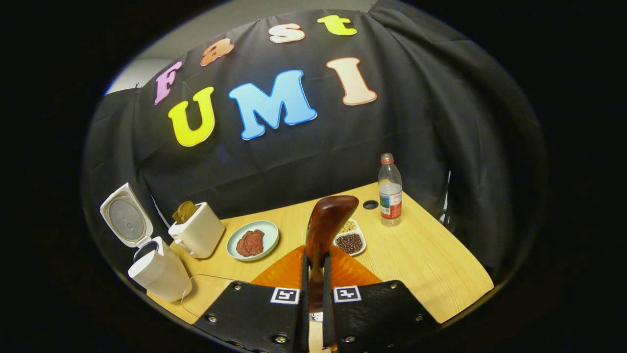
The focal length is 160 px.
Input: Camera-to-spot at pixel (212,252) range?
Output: ~452 millimeters.
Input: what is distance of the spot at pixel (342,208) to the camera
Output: ~91 millimeters.
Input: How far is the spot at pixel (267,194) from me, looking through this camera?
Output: ~761 millimeters.
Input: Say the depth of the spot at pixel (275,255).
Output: ~406 millimeters.
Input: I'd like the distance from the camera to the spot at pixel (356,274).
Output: ~86 millimeters.
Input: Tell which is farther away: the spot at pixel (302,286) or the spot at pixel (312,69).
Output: The spot at pixel (312,69).
